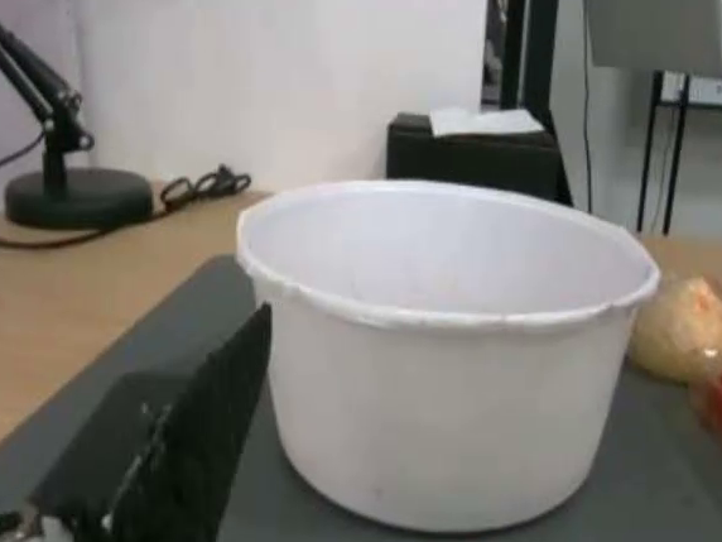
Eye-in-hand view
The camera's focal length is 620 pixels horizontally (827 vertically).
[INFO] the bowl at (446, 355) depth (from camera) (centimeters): 23.1
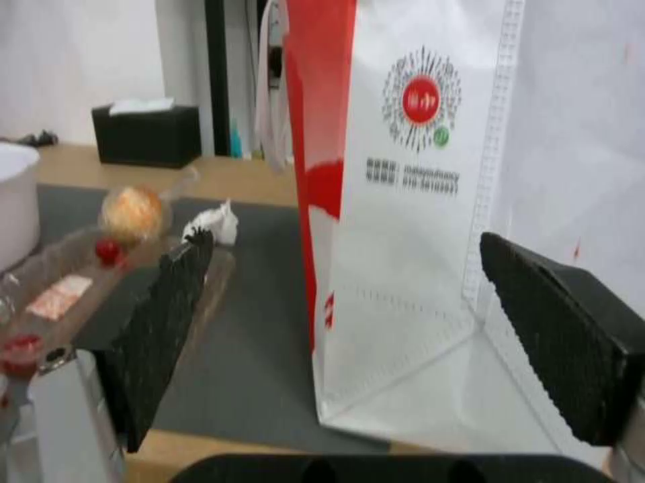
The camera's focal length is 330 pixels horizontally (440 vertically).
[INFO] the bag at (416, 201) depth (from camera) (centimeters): 21.0
